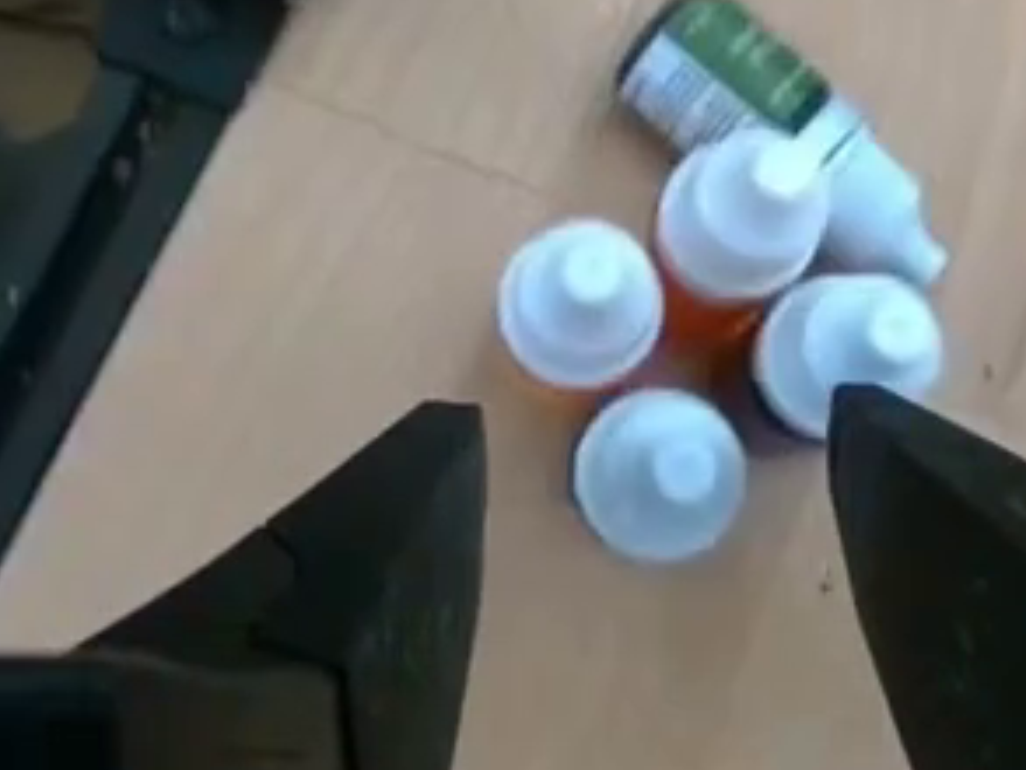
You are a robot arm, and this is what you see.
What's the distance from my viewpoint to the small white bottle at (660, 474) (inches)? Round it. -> 4 inches
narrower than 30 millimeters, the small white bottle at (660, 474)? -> Yes
